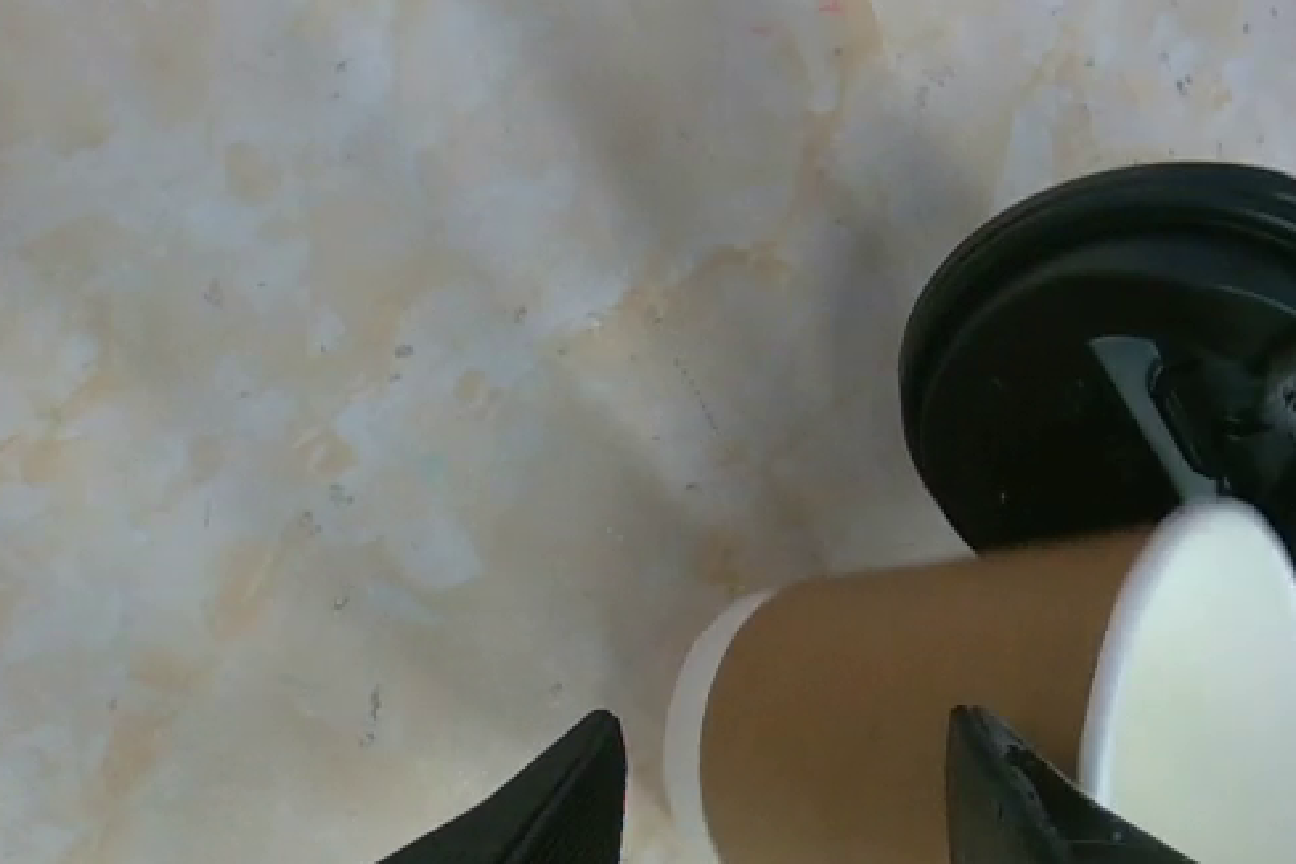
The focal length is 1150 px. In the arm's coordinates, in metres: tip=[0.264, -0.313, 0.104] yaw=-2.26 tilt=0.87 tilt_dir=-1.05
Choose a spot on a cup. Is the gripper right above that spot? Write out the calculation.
Cup: at (1127, 640)
Where the gripper would land: (613, 656)
Offset right in the picture ≈ 0.040 m
Offset up in the picture ≈ 0.013 m
Picture right, in the arm's axes = (cos(yaw), sin(yaw)) = (cos(-2.26), sin(-2.26)) = (-0.636, -0.772)
Picture up, in the arm's axes = (-sin(yaw), cos(yaw)) = (0.772, -0.636)
Move = offset right · picture right + offset up · picture up = 0.040 · (-0.636, -0.772) + 0.013 · (0.772, -0.636) = (-0.015, -0.039) m
Goal = tip + move = (0.264, -0.313) + (-0.015, -0.039) = (0.249, -0.352) m
Distance to move = √((-0.015)² + (-0.039)²) = 0.042 m
Lined up (within 0.02 m)? 0.042 ≥ 0.02, so no
